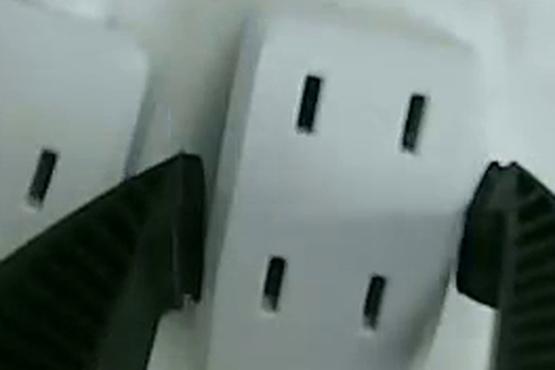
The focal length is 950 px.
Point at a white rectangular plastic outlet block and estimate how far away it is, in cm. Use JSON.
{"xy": [352, 158], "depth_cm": 10.9}
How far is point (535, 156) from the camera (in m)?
0.13
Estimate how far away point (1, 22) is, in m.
0.11
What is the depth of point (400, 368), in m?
0.11
